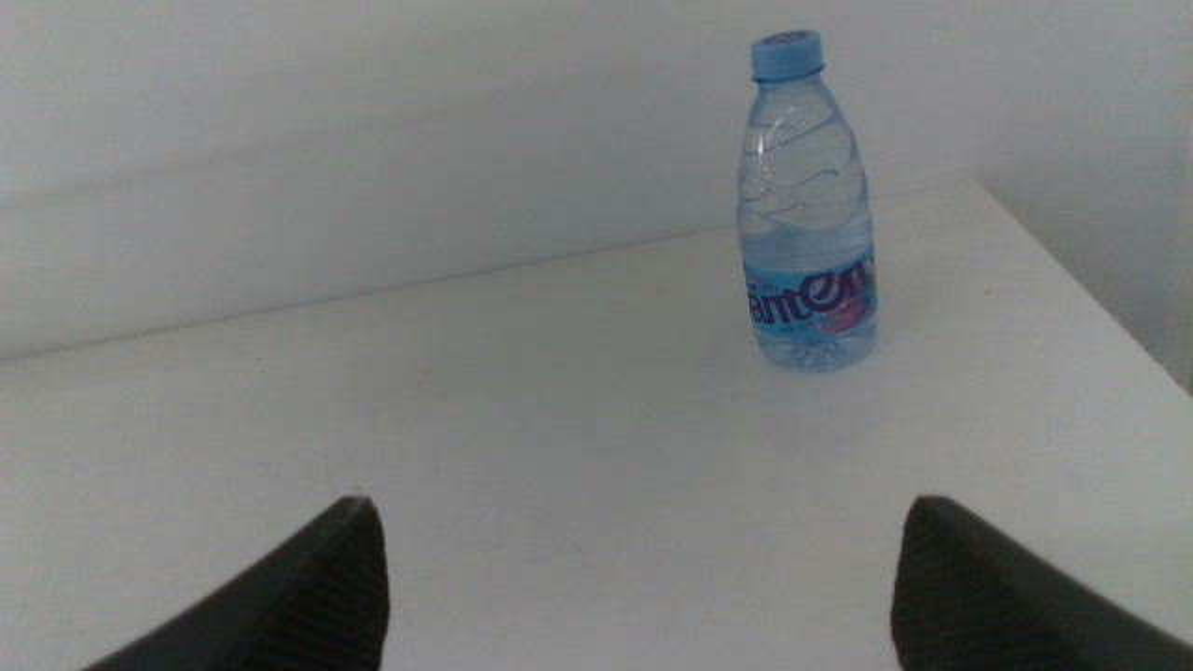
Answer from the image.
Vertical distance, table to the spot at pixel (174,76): 177 millimetres
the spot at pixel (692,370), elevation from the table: 0 millimetres
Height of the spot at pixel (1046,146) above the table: 16 millimetres
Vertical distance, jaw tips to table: 168 millimetres
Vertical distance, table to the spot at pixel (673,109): 90 millimetres
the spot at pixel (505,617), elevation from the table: 0 millimetres
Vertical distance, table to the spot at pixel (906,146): 34 millimetres
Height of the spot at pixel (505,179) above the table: 61 millimetres
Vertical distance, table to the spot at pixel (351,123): 122 millimetres
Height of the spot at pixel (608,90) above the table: 111 millimetres
